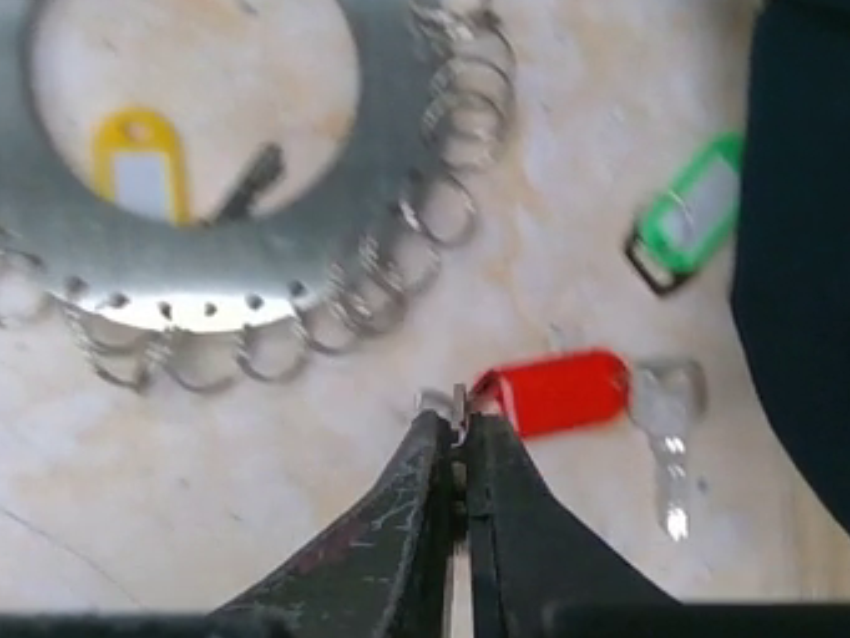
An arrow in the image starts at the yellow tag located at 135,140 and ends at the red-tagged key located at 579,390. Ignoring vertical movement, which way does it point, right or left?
right
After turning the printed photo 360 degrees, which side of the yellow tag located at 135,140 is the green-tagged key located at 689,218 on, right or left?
right
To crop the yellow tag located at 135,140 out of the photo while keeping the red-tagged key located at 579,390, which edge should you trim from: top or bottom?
top
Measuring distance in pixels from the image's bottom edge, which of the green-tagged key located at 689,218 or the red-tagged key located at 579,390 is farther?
the green-tagged key
